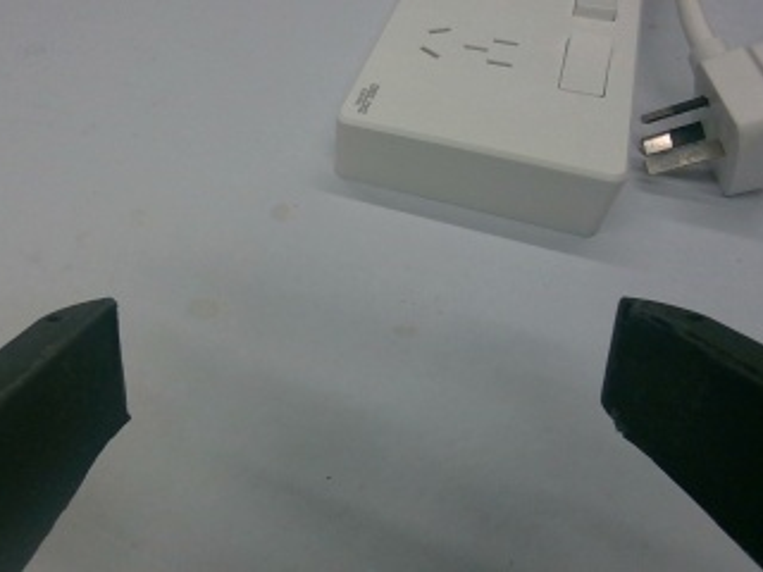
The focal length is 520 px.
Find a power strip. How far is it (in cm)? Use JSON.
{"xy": [485, 125], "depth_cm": 15.5}
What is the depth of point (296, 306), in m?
0.151
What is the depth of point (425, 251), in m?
0.160
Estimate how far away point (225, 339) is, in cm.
14.6
